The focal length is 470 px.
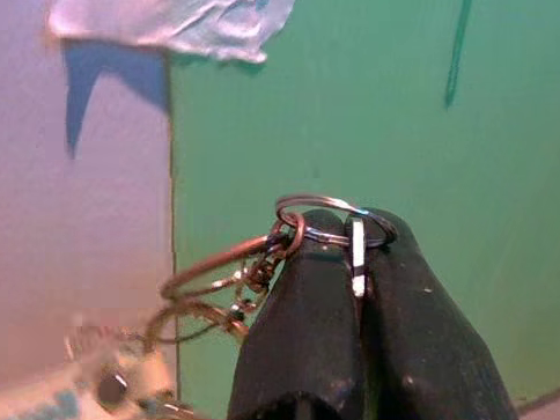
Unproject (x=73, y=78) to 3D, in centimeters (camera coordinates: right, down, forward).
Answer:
(-5.8, -3.7, 13.4)

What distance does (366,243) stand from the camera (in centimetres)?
8.2

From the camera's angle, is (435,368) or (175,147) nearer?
(435,368)

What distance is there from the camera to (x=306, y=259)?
7.6cm

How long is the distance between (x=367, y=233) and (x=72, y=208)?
0.353ft

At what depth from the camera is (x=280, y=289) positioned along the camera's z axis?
0.073 meters

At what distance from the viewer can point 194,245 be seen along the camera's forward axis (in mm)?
174

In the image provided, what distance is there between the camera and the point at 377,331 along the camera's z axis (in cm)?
6.7

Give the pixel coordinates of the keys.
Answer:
[225, 289]

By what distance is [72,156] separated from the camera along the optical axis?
0.146m

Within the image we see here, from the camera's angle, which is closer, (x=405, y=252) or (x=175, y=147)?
(x=405, y=252)

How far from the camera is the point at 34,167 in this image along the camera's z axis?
14.4 cm

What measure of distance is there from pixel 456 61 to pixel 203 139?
3.96 inches

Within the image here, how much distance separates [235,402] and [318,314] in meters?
0.016

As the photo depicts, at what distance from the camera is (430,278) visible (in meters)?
0.073

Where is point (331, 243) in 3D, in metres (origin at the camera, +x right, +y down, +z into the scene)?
(0.009, 0.006, 0.081)
